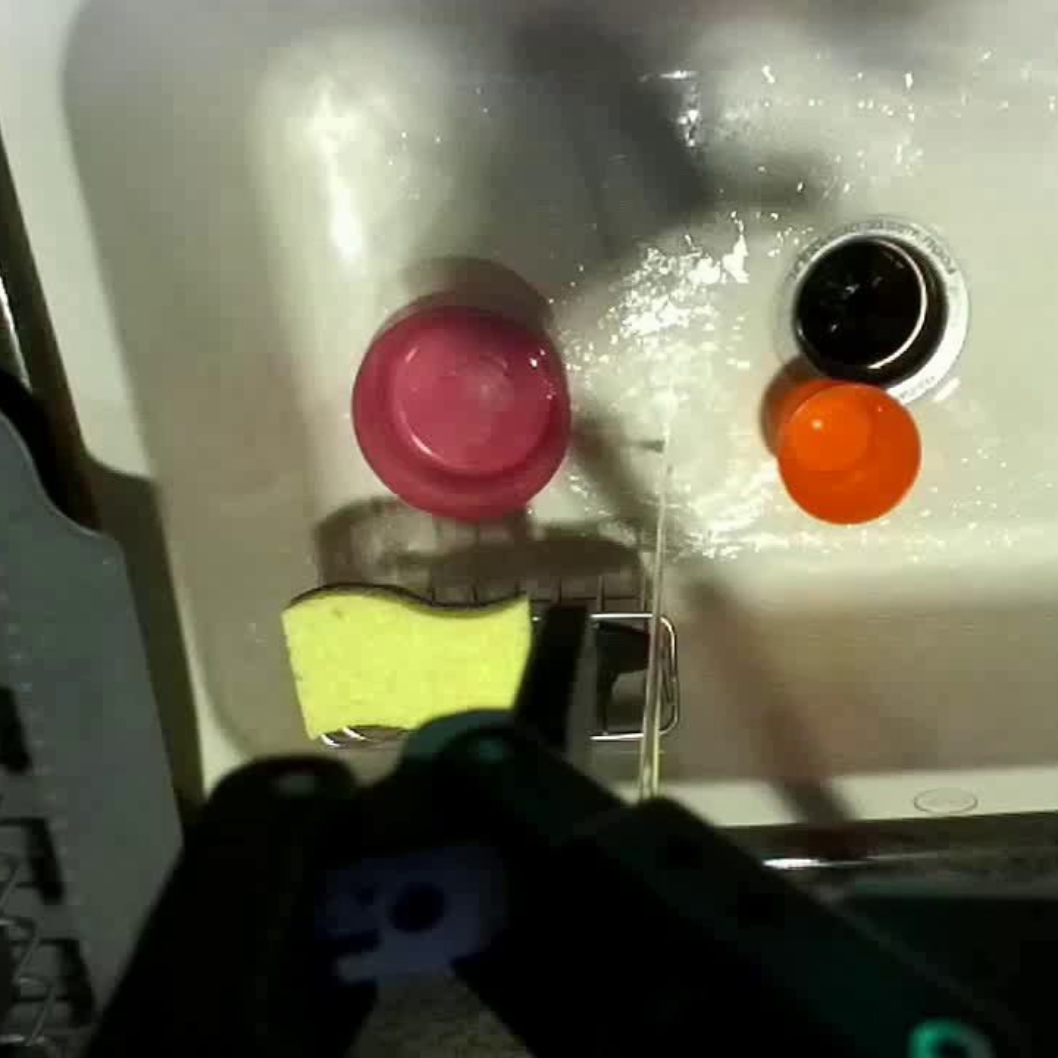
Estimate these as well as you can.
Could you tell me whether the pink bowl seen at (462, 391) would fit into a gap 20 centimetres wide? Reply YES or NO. YES
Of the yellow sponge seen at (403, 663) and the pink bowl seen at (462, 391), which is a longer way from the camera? The pink bowl
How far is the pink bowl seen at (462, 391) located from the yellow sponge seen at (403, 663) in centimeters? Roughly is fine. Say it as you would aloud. Seventeen centimetres
